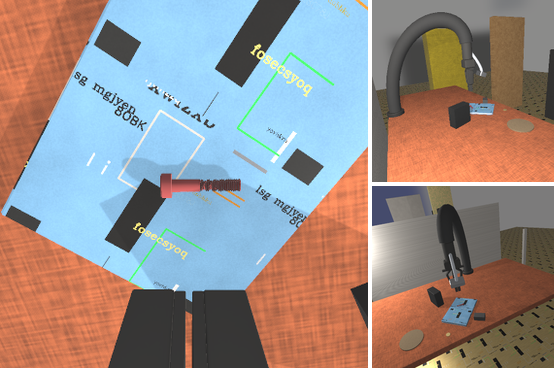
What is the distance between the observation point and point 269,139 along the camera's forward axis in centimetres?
16.9

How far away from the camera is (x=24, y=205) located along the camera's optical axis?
0.18 meters

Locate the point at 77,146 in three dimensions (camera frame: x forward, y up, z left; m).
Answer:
(0.172, 0.017, 0.048)

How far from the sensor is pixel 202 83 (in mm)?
161

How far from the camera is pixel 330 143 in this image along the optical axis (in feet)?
0.56

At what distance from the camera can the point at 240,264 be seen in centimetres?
19.3

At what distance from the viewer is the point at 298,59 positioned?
0.514 feet

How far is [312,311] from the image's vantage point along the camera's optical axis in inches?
8.43

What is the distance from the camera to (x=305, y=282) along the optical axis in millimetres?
207

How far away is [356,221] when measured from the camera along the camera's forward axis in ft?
0.63
